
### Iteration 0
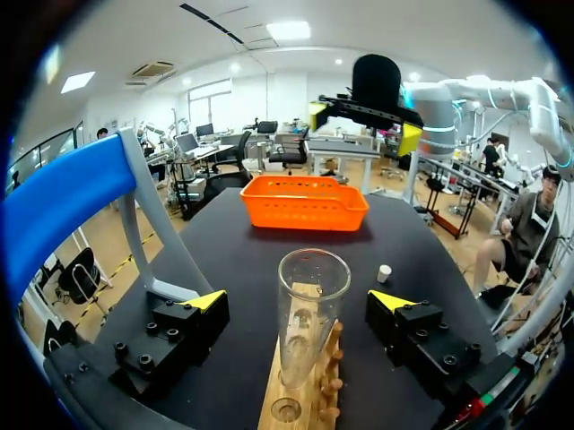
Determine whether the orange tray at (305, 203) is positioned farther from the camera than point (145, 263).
yes

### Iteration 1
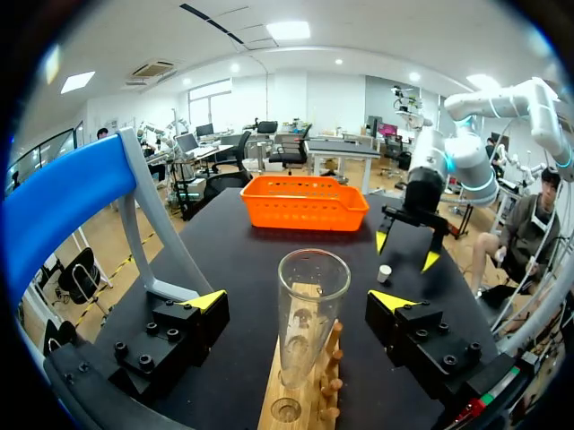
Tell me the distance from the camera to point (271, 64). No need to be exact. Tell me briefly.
131 inches.
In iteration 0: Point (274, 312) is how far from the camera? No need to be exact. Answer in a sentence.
That's 10 inches.

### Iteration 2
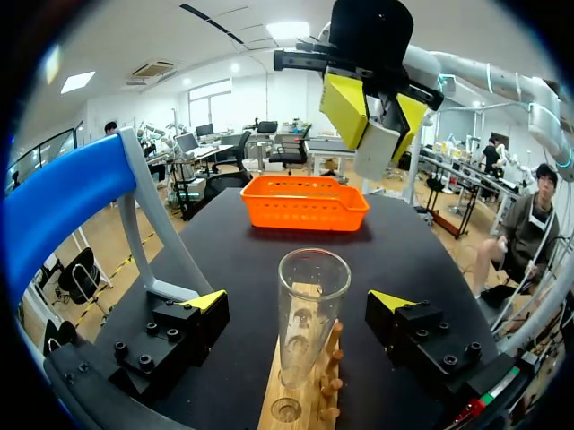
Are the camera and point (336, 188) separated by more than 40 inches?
no
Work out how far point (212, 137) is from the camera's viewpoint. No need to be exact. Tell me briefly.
About 181 inches.
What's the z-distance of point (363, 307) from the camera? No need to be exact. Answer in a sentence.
The depth is 10 inches.
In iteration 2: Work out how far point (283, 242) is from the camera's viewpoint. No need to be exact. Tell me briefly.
About 16 inches.
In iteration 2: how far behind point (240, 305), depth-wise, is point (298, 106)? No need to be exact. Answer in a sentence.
Depth difference is 159 inches.
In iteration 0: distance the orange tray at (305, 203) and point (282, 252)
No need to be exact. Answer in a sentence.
I'd say 5 inches.
